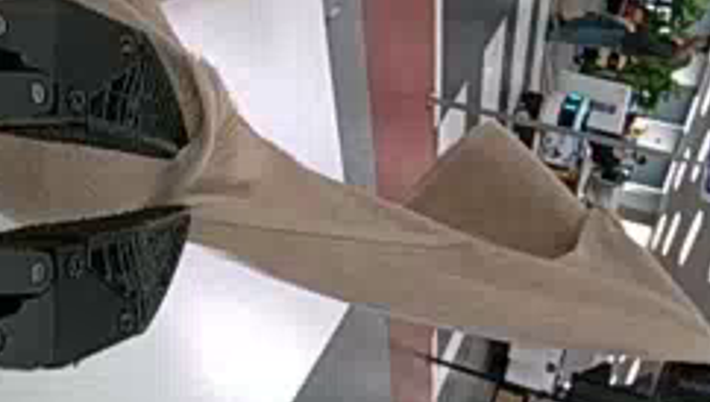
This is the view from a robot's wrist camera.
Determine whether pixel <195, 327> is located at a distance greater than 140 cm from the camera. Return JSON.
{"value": false}
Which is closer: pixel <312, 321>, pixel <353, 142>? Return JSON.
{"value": "pixel <312, 321>"}
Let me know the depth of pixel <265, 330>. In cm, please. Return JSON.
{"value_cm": 76.1}
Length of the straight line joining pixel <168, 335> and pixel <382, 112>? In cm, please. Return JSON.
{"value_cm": 257.7}
